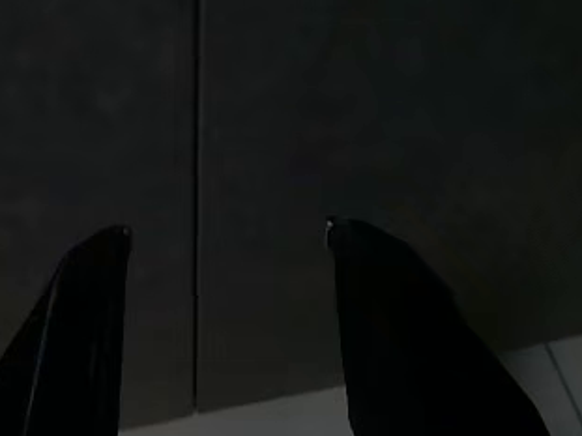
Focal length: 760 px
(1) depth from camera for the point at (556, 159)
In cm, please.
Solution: 43.6 cm.
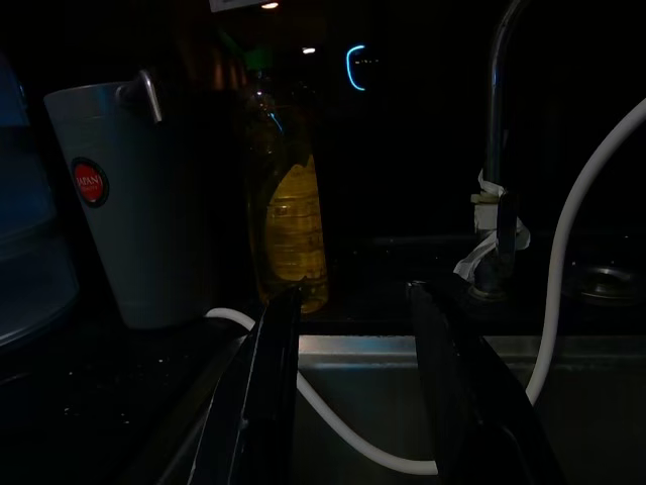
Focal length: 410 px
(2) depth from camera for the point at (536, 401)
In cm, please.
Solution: 36.5 cm.
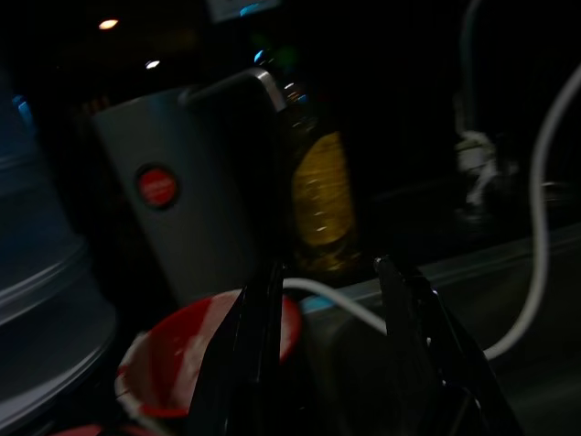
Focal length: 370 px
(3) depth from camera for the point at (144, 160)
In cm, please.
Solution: 36.2 cm.
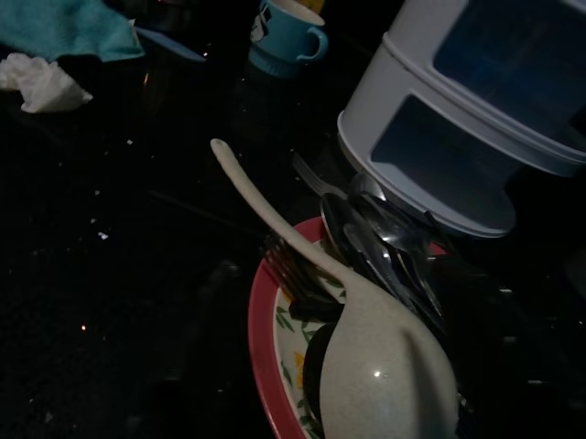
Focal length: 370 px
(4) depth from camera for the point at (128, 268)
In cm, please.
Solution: 21.4 cm.
